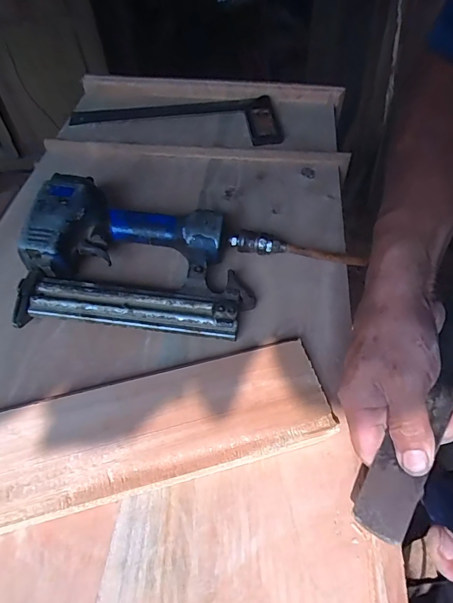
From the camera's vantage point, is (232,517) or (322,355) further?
(322,355)

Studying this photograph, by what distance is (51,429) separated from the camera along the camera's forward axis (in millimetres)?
313

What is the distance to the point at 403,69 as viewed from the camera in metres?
1.435

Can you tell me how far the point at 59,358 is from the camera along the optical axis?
14.67 inches

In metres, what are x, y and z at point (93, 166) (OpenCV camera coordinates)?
(-0.178, -0.182, 0.547)

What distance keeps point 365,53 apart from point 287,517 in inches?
76.75

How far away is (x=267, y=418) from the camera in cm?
31.6

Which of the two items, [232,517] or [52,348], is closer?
[232,517]

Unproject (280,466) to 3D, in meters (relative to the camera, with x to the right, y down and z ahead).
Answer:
(0.040, 0.124, 0.308)

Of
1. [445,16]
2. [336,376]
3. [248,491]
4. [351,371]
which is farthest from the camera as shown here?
[445,16]

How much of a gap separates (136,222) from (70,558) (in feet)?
0.965

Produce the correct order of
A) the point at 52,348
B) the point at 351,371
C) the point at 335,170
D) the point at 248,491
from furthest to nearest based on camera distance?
the point at 335,170 → the point at 52,348 → the point at 248,491 → the point at 351,371

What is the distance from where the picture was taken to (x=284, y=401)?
32.4 centimetres

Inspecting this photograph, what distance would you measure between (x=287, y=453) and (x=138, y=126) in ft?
1.683

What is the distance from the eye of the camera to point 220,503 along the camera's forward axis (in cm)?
29.3

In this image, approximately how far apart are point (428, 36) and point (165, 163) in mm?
1316

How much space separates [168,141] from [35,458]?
1.454ft

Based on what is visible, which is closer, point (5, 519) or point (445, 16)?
point (5, 519)

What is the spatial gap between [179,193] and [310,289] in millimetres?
215

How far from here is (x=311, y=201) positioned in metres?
0.498

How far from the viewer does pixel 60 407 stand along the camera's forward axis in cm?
32.4

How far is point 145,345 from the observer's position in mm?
379

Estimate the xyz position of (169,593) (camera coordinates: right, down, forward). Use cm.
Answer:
(-3.7, 18.7, 26.1)
